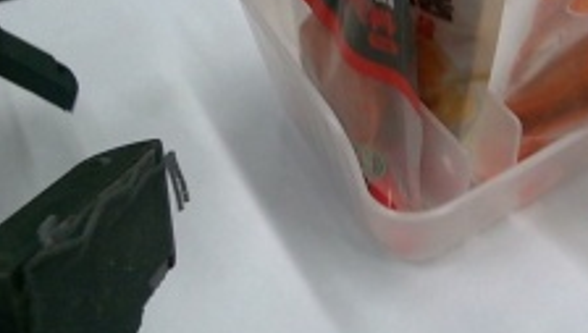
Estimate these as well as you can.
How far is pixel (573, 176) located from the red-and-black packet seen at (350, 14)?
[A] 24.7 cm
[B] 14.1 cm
B
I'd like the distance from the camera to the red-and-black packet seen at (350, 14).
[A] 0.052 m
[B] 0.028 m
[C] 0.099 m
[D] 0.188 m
D
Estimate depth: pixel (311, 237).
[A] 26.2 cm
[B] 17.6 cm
A
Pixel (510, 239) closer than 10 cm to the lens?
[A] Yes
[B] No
B
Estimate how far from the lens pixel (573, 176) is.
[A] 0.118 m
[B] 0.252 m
B
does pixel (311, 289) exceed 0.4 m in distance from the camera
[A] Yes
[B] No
B
